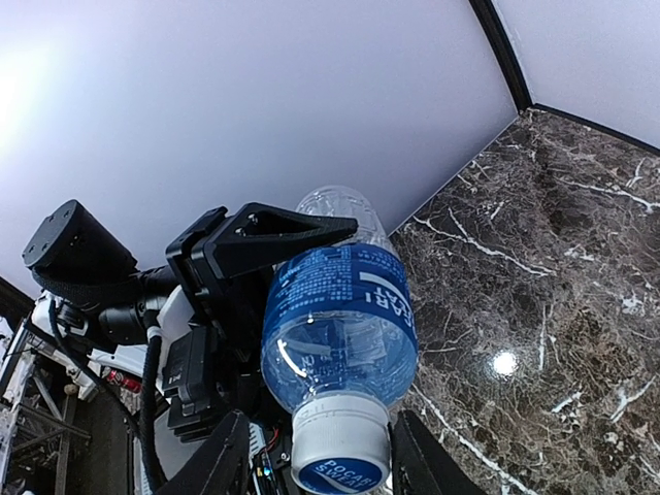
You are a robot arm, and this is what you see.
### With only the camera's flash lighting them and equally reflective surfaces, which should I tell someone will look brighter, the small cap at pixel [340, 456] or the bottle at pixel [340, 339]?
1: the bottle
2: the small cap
2

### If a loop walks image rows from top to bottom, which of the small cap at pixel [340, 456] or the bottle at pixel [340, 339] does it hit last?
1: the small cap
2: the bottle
1

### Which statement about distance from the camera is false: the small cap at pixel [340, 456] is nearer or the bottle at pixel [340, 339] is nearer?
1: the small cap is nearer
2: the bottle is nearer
2

